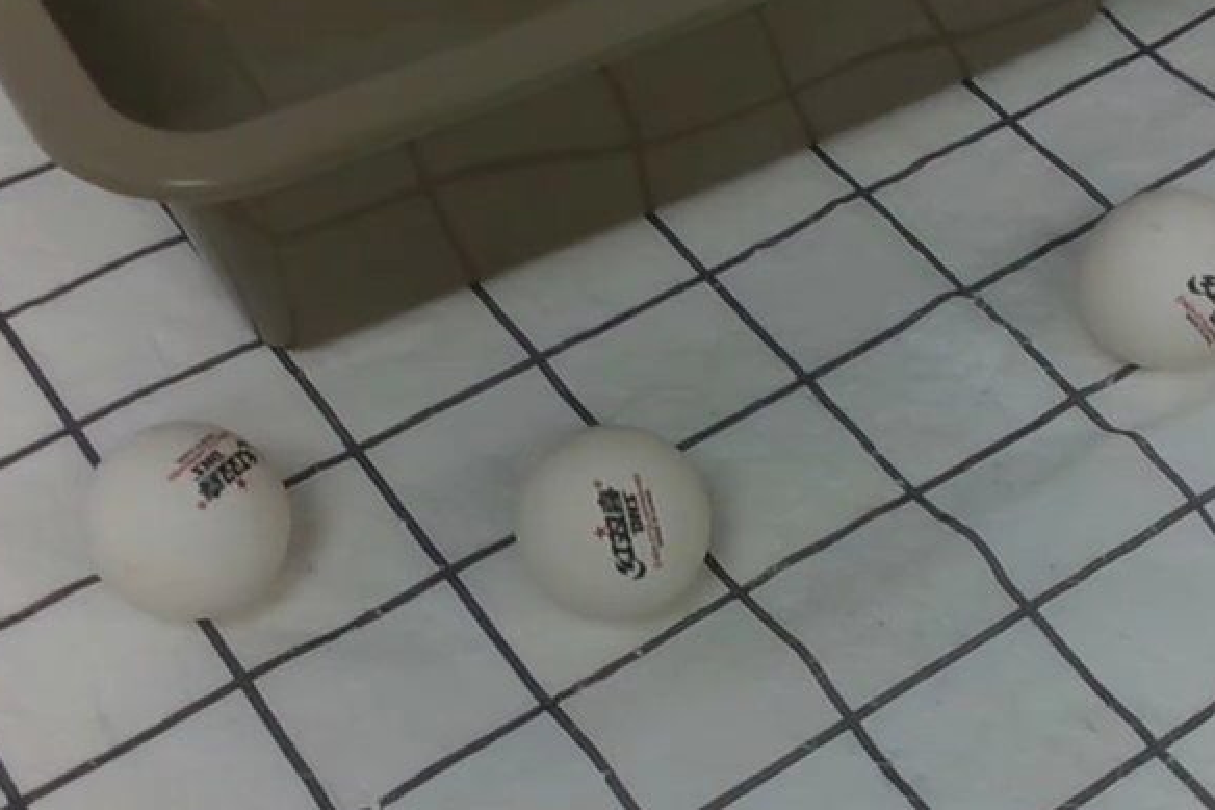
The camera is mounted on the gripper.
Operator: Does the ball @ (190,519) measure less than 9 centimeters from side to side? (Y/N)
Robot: Y.
